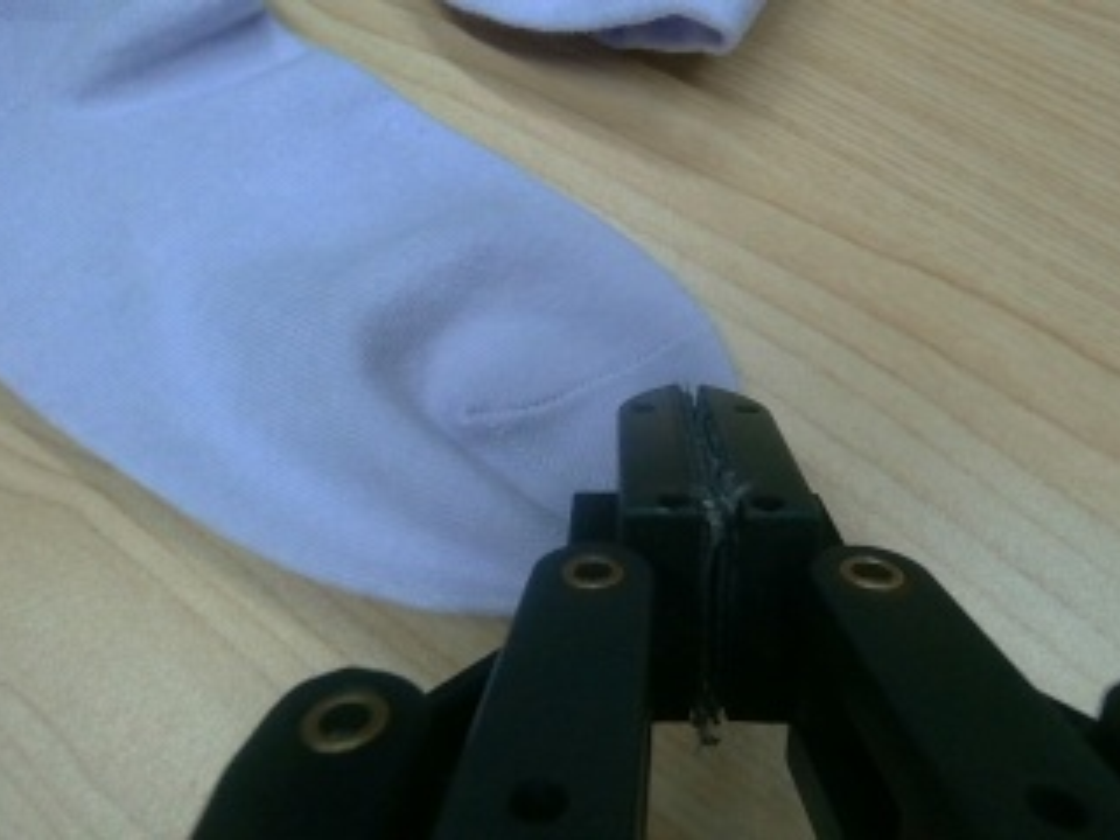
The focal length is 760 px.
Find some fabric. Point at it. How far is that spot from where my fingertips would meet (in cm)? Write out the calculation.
Where the fingertips would meet: pixel (671, 463), depth ≈ 11.2 cm
Fabric: pixel (225, 295), depth ≈ 12.4 cm
Ahead = object depth − fingertip depth = 12.4 − 11.2 = 1.2 cm
Right of the fingertips ≈ -7.2 cm
Down from the fingertips ≈ -2.7 cm
Straight-line distance = √(ahead² + right² + down²) = √(1.2² + (-7.2)² + (-2.7)²) = 7.8 cm
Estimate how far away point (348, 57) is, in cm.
14.9
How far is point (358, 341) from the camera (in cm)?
11.9
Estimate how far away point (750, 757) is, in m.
0.097
